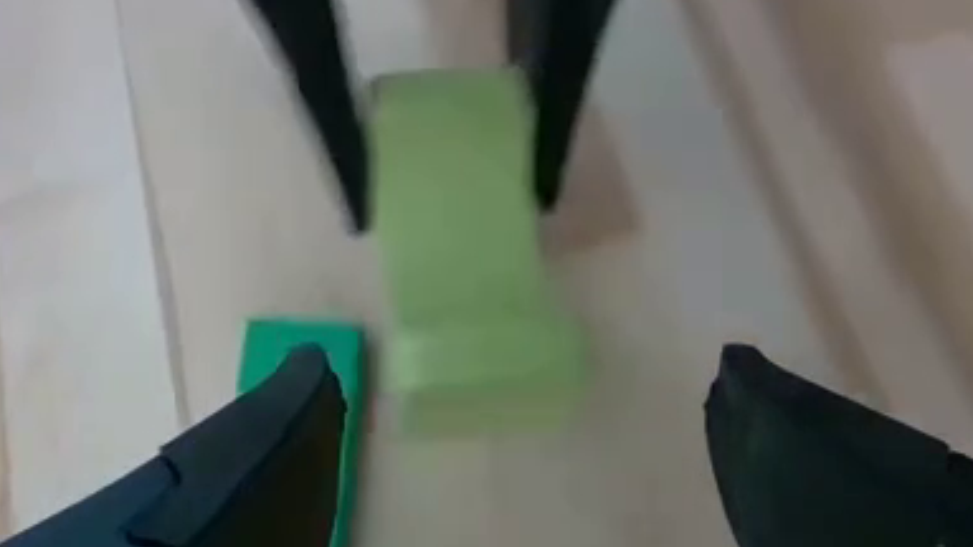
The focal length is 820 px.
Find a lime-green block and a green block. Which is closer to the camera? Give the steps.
Lime-green block: pixel (485, 345), depth ≈ 15.0 cm
Green block: pixel (345, 333), depth ≈ 20.9 cm
Comparison: 15.0 < 20.9
Closer: lime-green block
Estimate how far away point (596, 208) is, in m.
0.23
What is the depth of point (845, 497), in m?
0.07
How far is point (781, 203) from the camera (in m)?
0.23
